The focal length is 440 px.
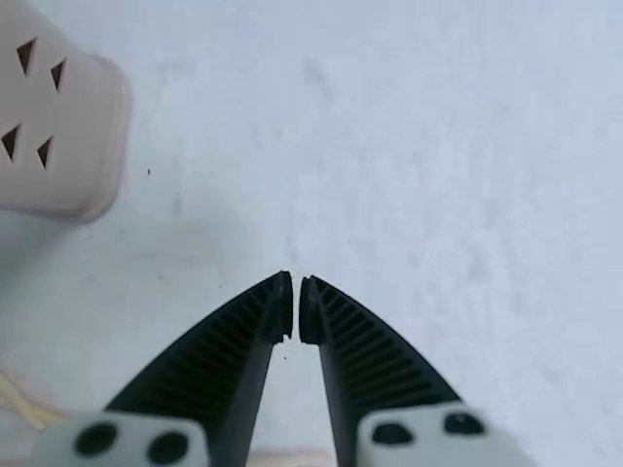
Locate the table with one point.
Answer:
(438, 145)

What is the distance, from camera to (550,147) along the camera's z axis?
0.605 feet

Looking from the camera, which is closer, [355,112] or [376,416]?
[376,416]

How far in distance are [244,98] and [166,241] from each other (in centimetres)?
7.1

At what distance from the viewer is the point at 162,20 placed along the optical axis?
193 mm

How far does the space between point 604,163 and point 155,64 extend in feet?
0.642

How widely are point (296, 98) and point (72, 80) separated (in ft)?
0.276

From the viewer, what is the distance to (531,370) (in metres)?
0.183

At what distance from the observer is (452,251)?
185 millimetres

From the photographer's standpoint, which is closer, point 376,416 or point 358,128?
point 376,416

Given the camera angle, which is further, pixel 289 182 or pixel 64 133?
pixel 289 182

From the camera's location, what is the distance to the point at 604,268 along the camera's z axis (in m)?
0.182

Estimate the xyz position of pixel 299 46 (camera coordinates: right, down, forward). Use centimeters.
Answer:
(-1.0, -8.1, 19.0)

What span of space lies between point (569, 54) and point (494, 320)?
0.380 feet

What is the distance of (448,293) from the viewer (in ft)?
0.608

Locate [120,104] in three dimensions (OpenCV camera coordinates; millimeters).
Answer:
(-86, -55, 188)

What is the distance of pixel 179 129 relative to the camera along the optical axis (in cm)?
19.2

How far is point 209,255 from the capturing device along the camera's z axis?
19.0 centimetres
